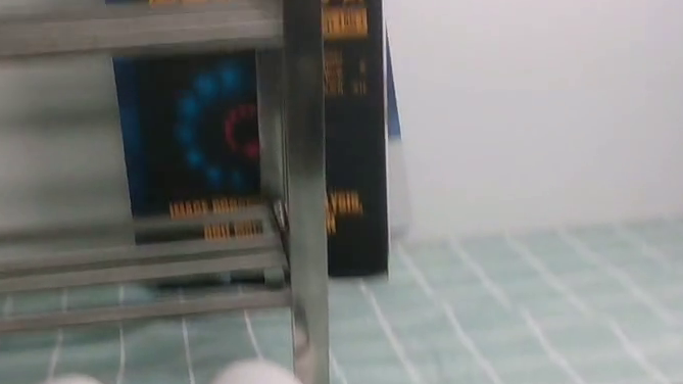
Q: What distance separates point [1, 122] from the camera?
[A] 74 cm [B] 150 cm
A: [A] 74 cm
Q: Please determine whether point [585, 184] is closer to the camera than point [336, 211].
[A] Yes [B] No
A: [B] No
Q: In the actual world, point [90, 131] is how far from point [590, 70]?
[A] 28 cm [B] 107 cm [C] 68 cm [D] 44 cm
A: [D] 44 cm
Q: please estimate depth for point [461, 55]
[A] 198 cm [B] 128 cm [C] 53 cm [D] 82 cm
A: [D] 82 cm
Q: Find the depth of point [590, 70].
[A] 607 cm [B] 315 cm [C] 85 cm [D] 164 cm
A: [C] 85 cm
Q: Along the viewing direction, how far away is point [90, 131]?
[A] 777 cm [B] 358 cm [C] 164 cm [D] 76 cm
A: [D] 76 cm
